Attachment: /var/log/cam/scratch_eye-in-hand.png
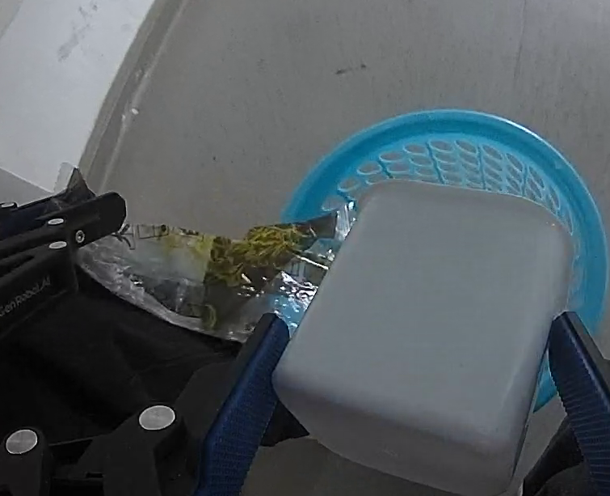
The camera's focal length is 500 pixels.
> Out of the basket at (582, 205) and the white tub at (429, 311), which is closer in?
white tub
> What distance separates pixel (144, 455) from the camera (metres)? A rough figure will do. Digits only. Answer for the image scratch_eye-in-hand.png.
0.07
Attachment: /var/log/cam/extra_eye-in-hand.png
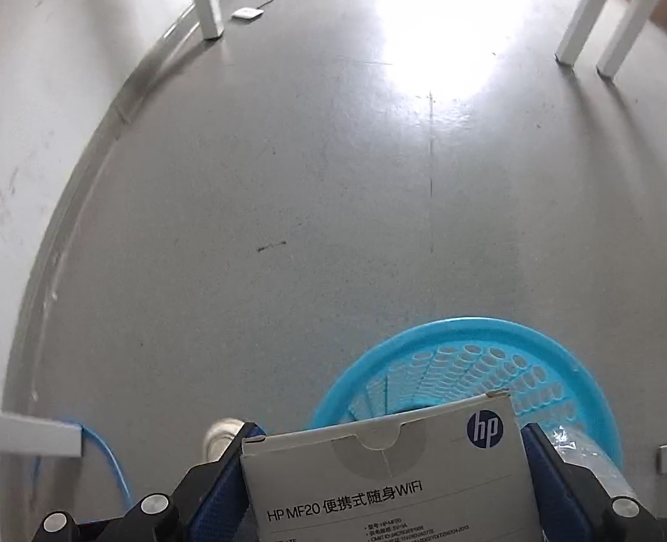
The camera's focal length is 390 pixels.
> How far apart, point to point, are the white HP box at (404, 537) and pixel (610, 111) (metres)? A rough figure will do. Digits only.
1.11
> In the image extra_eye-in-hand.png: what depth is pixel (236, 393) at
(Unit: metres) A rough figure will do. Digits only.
0.51
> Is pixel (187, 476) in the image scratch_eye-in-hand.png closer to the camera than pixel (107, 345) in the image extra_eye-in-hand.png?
Yes.
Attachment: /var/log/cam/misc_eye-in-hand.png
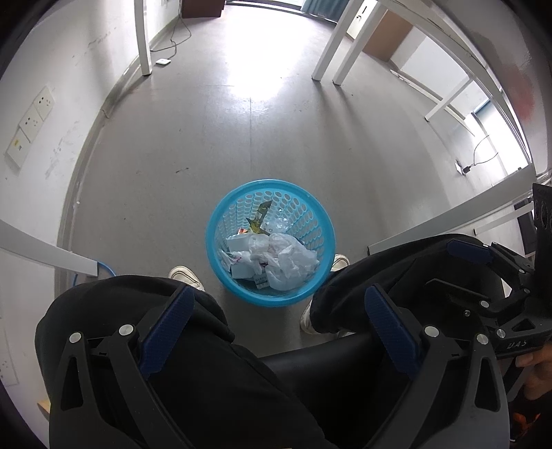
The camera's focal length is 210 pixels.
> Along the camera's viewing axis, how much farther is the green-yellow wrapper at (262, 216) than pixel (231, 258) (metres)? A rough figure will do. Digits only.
0.13
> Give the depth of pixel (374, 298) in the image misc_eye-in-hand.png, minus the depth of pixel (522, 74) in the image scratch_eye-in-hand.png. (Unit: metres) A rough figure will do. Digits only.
-0.51
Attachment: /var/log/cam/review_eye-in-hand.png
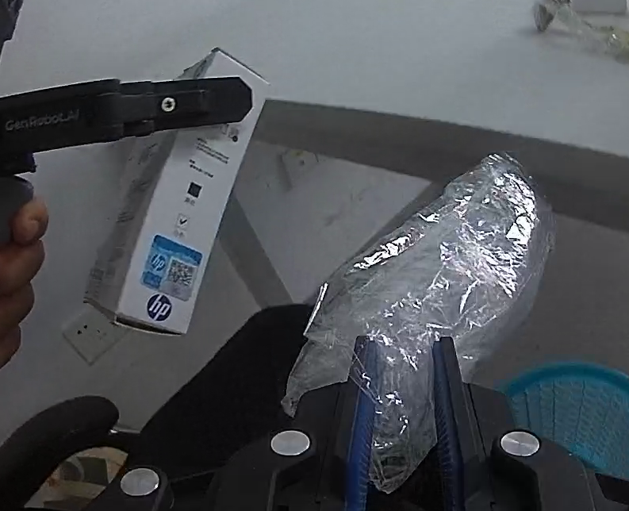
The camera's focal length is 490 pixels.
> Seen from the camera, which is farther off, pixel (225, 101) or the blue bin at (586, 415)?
blue bin at (586, 415)
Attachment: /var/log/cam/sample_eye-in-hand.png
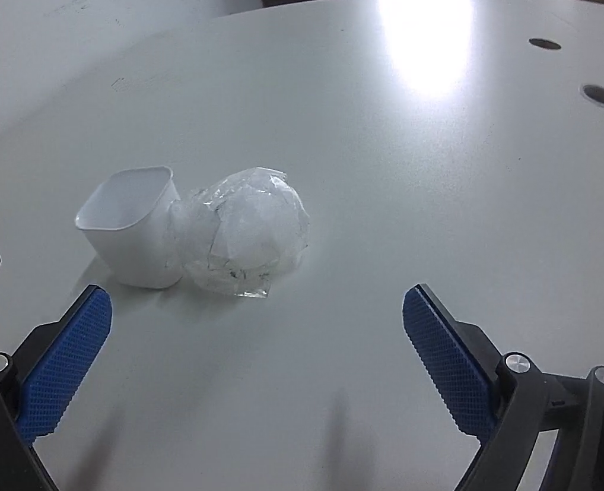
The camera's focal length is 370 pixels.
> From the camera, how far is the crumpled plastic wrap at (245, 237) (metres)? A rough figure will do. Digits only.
0.19
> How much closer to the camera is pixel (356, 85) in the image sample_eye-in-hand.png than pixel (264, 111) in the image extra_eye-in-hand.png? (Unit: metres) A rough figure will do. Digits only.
0.37
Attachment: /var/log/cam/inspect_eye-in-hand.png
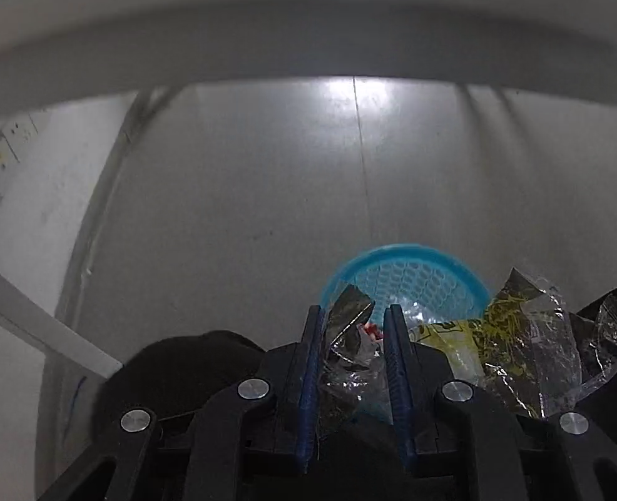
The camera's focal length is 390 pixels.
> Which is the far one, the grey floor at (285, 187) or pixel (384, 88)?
pixel (384, 88)
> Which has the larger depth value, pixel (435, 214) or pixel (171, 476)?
pixel (435, 214)
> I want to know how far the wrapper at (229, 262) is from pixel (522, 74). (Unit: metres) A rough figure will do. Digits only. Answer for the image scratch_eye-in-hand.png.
0.57
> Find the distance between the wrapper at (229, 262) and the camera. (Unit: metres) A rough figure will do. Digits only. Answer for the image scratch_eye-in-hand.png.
0.22
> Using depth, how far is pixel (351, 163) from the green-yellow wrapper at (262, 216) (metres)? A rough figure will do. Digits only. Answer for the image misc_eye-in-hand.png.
0.55
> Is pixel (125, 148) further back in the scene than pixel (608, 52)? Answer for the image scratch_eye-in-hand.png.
Yes.
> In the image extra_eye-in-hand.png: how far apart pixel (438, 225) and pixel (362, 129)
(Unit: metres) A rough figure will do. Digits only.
0.25
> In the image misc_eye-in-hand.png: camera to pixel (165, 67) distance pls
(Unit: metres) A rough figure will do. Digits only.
0.81
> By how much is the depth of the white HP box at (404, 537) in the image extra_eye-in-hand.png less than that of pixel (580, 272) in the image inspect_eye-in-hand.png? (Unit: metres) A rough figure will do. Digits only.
0.74
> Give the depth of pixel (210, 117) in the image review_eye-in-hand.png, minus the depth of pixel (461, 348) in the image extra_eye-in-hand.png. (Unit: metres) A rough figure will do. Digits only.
-0.11
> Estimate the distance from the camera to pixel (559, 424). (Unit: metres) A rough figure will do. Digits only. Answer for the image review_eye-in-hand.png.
0.66
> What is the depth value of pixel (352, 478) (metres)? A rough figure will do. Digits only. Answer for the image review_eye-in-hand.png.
0.08
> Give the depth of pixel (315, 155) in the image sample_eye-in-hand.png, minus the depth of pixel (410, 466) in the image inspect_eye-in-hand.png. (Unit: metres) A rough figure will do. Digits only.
0.23
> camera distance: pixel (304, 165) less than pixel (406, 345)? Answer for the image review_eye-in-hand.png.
No.
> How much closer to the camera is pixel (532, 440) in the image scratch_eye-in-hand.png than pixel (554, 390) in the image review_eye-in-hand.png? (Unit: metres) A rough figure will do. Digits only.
0.12
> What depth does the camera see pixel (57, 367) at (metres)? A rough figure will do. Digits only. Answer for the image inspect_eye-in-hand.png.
0.68
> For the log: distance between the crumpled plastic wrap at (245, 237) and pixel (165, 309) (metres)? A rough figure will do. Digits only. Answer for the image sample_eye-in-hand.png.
0.07
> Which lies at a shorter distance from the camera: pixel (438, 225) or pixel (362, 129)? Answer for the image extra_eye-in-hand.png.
pixel (438, 225)
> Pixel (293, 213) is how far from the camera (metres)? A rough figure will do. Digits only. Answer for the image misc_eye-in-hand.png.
0.53
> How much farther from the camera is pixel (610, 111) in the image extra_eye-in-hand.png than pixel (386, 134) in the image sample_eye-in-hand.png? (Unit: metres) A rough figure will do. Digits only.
0.46
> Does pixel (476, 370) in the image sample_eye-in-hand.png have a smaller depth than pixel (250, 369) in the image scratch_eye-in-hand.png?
Yes.
